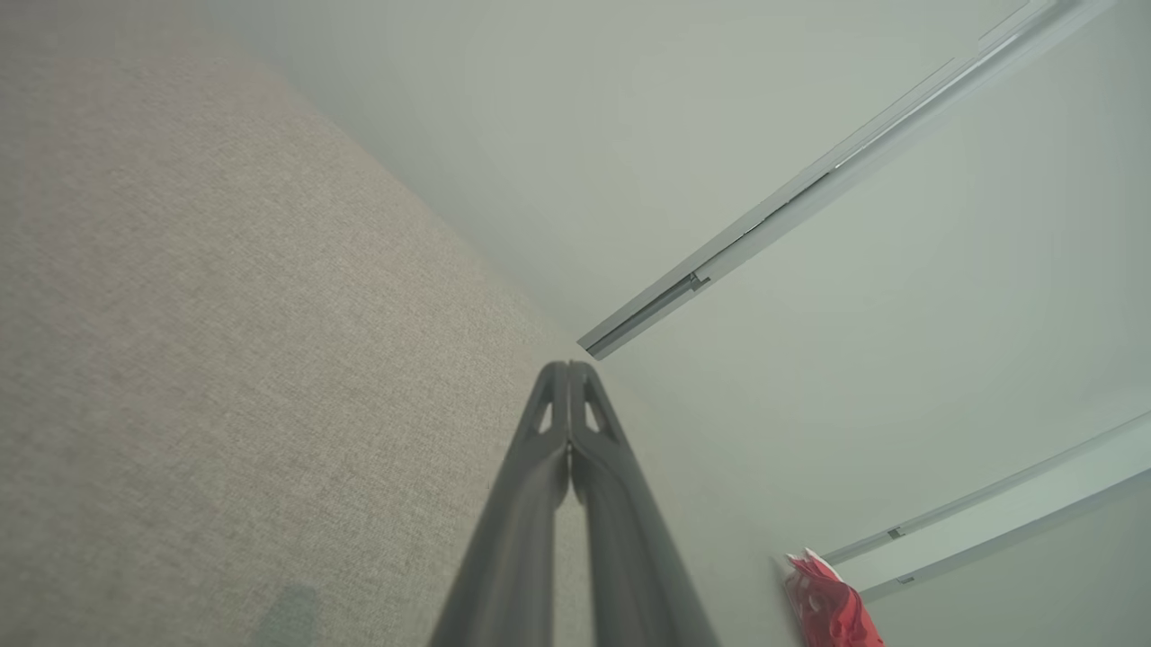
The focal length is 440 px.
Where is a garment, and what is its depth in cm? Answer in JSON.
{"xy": [822, 601], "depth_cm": 49.0}
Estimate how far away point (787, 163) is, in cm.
65.3
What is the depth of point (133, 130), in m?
0.202
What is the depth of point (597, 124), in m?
0.602
